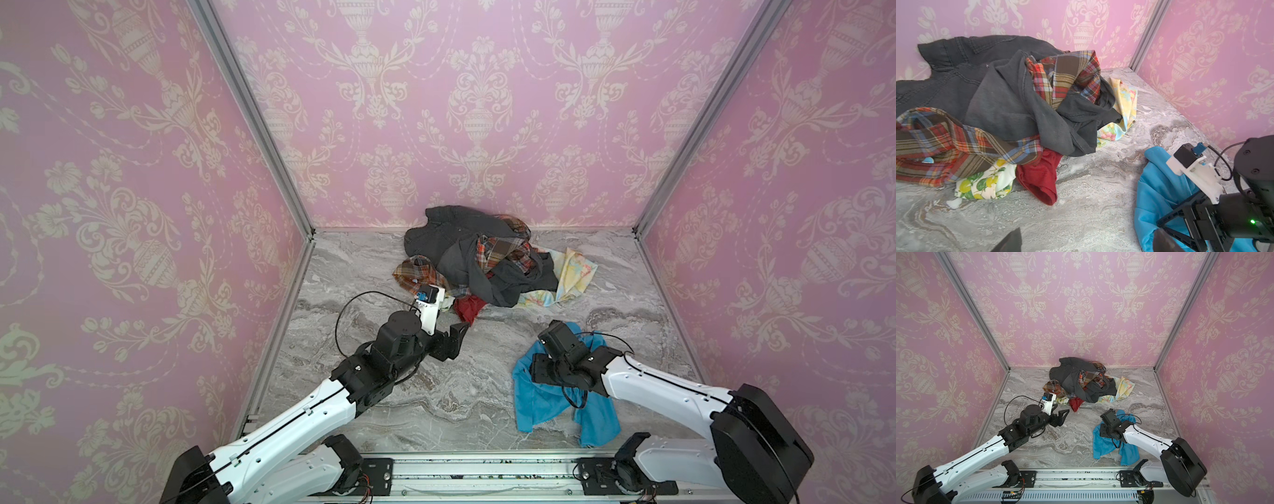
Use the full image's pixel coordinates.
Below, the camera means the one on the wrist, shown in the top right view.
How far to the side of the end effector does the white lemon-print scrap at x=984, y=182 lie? Roughly 16.3 cm to the left.
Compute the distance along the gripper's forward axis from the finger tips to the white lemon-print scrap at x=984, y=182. 15.0 cm from the fingertips.
